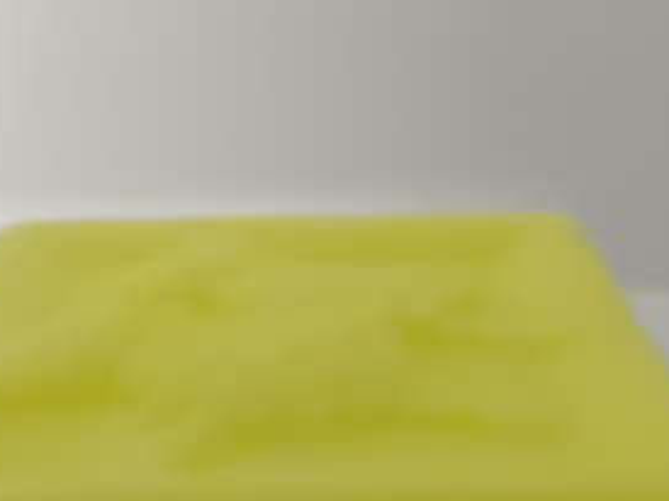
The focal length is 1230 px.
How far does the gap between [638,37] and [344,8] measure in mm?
48

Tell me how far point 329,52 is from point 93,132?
0.140ft

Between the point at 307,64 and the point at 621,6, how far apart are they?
0.052 meters

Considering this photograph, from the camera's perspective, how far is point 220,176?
0.212 meters

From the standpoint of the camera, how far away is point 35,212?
21.4 centimetres

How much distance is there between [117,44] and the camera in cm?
20.4

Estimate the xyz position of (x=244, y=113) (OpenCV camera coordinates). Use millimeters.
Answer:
(-15, -23, 208)

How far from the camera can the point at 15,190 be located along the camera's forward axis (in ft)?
0.698

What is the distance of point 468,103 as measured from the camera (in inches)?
8.15

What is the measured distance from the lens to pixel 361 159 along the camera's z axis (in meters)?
0.210

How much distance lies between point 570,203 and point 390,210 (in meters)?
0.031

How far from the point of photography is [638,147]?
0.687ft

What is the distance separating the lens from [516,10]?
0.662 ft

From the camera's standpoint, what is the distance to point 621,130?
0.208m

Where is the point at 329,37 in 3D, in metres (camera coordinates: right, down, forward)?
(-0.001, -0.035, 0.203)

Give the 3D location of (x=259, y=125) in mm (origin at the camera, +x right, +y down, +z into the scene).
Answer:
(-13, -21, 208)

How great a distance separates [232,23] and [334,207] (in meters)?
0.036
